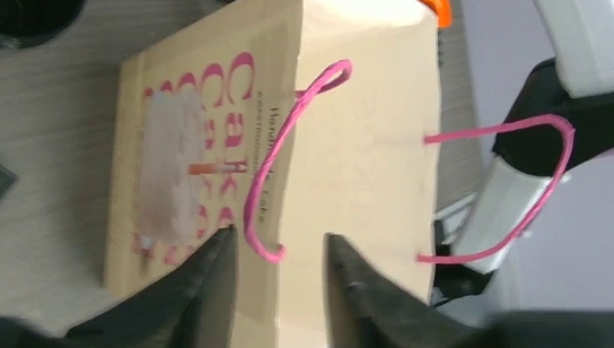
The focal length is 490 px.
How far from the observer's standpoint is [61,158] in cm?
41.1

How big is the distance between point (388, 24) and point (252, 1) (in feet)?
0.28

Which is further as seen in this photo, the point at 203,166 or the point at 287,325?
the point at 203,166

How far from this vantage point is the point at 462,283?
60.8 cm

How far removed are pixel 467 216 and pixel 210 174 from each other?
0.35m

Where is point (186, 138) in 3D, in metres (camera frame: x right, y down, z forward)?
(-0.082, -0.024, 0.329)

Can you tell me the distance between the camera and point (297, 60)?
9.31 inches

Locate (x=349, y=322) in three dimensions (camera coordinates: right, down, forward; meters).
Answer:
(0.006, 0.023, 0.076)

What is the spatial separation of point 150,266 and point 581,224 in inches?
29.14

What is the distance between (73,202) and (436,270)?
0.44 metres

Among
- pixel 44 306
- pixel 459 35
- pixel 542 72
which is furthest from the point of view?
pixel 459 35

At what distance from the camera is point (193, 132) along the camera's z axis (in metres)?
0.32

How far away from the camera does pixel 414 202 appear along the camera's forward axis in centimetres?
31.3

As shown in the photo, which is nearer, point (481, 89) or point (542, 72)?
point (542, 72)

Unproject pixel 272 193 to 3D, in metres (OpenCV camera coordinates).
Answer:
(-0.017, 0.010, 0.238)

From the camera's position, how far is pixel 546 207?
865 millimetres

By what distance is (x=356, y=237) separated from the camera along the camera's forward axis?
0.35 metres

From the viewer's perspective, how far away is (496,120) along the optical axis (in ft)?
2.88

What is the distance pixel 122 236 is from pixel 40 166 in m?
0.09

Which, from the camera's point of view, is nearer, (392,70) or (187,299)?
(187,299)

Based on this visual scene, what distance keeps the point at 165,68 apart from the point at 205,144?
0.302 ft

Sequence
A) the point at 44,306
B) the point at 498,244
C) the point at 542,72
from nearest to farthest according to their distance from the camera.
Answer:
the point at 44,306 < the point at 542,72 < the point at 498,244

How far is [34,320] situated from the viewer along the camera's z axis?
39.5 centimetres
